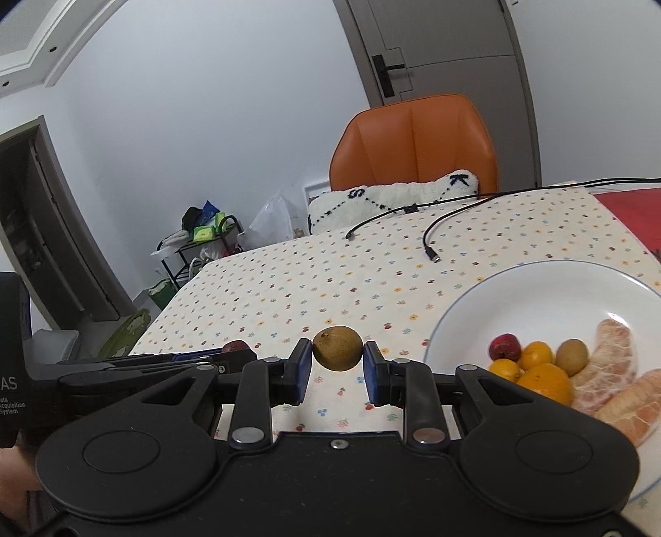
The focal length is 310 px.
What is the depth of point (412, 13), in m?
1.115
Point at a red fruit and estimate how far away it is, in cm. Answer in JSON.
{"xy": [506, 345], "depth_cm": 19.1}
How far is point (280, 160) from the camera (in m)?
1.698
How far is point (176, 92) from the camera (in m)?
1.499
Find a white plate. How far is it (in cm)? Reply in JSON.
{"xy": [552, 302], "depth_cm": 21.5}
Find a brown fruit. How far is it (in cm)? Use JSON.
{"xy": [336, 345], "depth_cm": 13.2}
